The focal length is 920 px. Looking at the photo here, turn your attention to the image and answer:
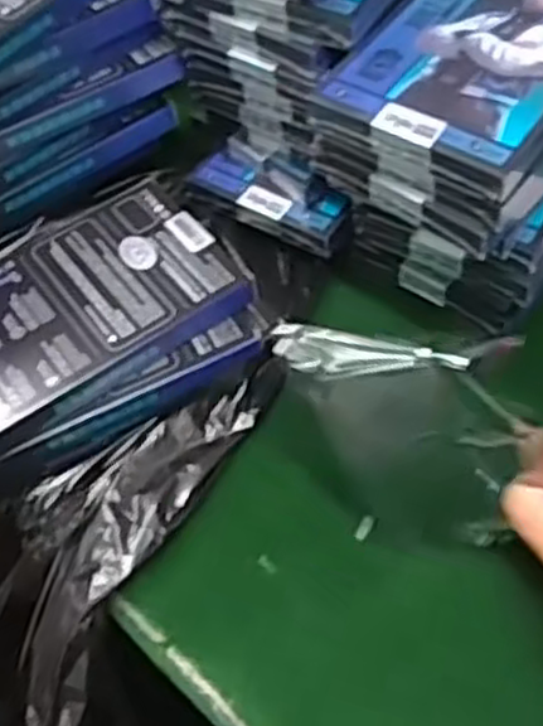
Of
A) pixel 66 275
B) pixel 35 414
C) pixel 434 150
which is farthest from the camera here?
pixel 66 275

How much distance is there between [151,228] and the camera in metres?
0.465

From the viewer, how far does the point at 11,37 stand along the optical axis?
41.8 centimetres

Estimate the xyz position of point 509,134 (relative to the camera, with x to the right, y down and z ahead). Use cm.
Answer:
(9.6, -9.2, 36.4)

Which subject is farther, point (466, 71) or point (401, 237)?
point (401, 237)

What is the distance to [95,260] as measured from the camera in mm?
456

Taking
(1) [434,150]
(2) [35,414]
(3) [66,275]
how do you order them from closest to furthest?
(1) [434,150]
(2) [35,414]
(3) [66,275]

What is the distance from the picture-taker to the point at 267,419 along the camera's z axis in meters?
0.446

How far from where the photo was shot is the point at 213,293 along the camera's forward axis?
1.432 feet

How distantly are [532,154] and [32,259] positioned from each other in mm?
248

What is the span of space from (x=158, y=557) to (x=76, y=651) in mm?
50

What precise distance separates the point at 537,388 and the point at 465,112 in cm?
20.2

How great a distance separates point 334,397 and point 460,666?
11.8cm

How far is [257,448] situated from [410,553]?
0.290ft

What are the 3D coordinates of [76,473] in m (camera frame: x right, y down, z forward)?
(-0.093, 0.052, 0.441)

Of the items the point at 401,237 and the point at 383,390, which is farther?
the point at 401,237

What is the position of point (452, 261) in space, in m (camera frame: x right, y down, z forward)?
(0.089, -0.050, 0.448)

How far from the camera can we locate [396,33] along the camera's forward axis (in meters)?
0.408

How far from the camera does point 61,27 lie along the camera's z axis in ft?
1.436

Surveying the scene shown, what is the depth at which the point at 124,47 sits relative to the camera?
47.4cm

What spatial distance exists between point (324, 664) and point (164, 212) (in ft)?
0.761

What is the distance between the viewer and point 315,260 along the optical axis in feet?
1.631

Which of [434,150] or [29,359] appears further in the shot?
[29,359]
